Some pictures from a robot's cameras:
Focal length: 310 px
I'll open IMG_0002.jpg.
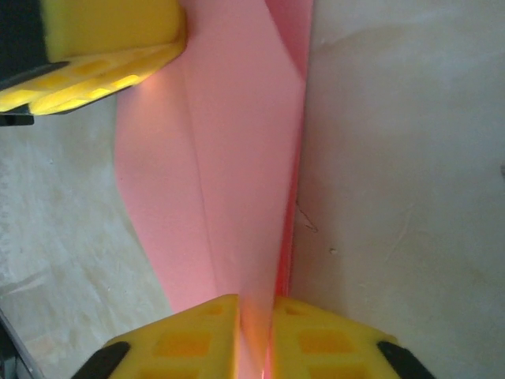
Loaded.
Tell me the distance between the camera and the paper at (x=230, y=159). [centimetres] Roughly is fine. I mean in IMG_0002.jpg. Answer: 10 centimeters
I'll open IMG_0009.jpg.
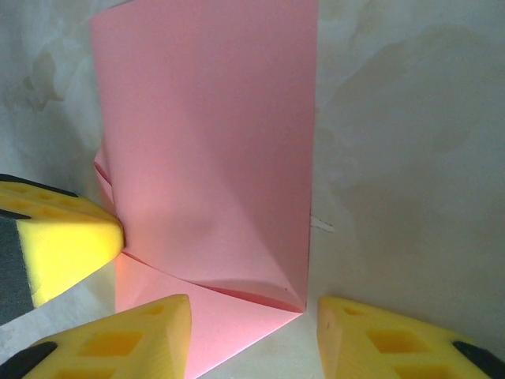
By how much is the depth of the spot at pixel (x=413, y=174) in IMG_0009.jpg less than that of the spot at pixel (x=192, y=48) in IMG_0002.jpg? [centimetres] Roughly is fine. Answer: 4 centimeters
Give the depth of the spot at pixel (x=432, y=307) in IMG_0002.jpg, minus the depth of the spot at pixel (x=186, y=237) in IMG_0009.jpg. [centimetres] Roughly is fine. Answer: -5 centimeters
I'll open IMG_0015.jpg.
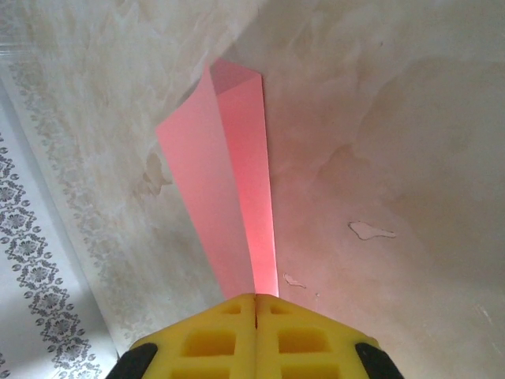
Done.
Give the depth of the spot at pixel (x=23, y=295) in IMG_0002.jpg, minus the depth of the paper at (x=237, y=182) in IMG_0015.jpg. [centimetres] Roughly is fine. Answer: 12 centimeters
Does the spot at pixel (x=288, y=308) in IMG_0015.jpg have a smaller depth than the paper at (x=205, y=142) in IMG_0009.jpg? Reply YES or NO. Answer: YES
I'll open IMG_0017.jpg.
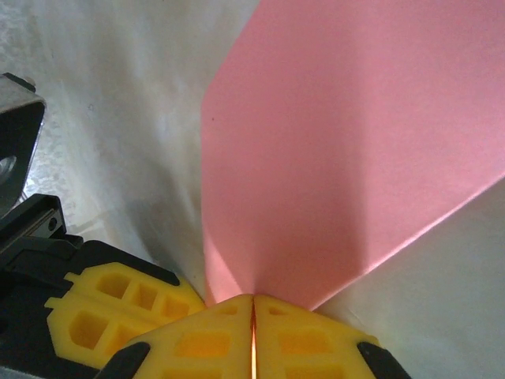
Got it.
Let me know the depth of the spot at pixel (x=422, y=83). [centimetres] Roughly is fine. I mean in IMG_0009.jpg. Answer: 7 centimeters
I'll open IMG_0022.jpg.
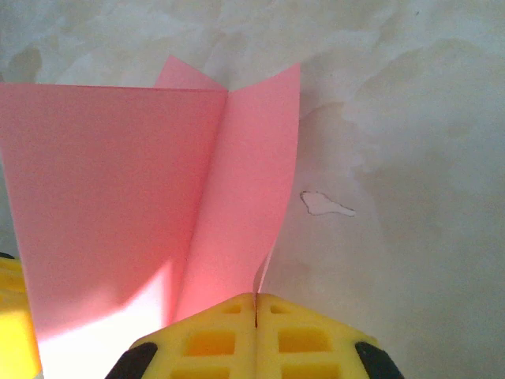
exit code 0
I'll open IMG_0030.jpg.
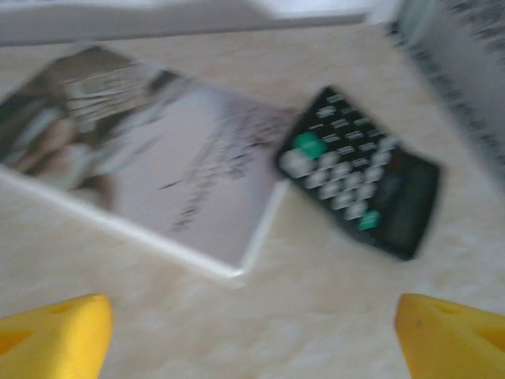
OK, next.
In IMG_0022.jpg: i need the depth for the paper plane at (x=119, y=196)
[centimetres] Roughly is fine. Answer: 9 centimeters
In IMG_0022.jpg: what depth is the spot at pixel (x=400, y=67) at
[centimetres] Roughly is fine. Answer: 9 centimeters
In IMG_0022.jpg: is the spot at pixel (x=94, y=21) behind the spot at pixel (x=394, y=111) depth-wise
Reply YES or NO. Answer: YES
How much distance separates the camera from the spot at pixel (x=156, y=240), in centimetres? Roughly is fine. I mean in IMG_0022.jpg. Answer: 10 centimeters
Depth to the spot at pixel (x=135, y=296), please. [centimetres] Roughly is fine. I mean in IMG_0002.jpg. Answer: 15 centimeters
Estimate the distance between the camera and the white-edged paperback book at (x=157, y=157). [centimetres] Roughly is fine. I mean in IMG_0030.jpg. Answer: 27 centimeters
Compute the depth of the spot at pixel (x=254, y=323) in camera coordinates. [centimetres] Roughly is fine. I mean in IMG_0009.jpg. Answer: 11 centimeters
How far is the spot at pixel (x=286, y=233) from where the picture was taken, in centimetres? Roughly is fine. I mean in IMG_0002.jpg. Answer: 9 centimeters
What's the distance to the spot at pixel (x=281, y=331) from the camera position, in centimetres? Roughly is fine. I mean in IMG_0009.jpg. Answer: 10 centimeters
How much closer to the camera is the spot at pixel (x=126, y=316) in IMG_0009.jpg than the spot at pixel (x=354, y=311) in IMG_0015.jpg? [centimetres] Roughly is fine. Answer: 5 centimeters
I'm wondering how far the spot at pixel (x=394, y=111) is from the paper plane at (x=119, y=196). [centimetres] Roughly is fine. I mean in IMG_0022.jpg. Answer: 8 centimeters
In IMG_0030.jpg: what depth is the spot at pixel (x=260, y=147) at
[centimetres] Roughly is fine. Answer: 28 centimeters
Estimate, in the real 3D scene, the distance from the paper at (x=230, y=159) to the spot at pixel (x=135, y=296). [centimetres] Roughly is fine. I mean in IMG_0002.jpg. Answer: 9 centimeters
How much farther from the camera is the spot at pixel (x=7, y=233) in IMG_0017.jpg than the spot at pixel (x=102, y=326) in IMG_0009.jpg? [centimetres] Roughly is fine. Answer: 5 centimeters
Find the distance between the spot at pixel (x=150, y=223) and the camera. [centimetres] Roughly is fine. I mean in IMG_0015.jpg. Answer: 26 centimeters
